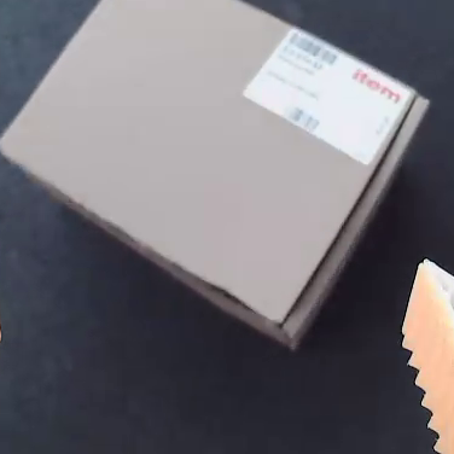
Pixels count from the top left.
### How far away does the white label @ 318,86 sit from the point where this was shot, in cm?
30.5 cm.

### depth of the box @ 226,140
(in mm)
303 mm.

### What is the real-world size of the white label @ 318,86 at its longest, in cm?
6.8 cm.

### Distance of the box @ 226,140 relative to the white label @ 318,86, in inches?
2.0 in.

